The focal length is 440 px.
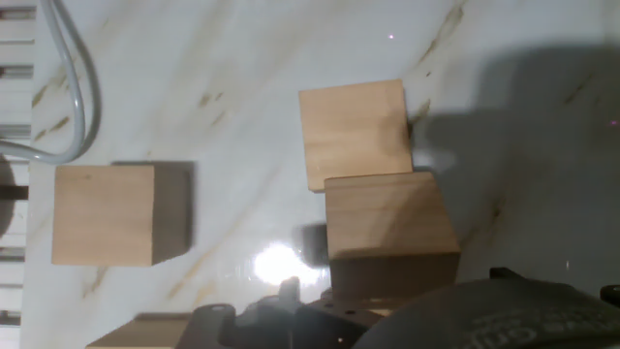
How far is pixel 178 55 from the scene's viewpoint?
1.044 ft

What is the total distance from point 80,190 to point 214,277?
4.09 inches

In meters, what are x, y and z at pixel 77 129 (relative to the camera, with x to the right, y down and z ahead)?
(-0.164, -0.032, 0.303)

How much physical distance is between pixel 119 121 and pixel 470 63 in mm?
253

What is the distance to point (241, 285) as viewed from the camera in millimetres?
305

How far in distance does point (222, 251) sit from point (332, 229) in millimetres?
121

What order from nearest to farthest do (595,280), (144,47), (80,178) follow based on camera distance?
(80,178)
(595,280)
(144,47)

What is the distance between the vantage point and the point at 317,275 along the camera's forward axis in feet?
0.993

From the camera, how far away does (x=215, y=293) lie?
306mm

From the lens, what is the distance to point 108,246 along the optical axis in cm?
25.4

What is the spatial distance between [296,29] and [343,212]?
156mm

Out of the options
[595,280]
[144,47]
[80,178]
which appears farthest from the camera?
[144,47]

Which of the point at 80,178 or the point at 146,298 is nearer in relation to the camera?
the point at 80,178

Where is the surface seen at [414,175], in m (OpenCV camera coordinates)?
(0.053, 0.000, 0.239)

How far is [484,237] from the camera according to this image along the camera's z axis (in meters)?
0.298

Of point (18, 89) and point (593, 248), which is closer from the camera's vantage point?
point (593, 248)

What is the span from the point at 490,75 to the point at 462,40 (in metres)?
0.031

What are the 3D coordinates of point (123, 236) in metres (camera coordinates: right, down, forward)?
(-0.111, 0.034, 0.254)

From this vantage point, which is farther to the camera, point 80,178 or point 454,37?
point 454,37

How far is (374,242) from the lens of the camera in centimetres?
20.8

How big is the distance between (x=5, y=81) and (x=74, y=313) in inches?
7.05

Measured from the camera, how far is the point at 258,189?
1.015ft

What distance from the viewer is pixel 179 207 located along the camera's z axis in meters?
0.295
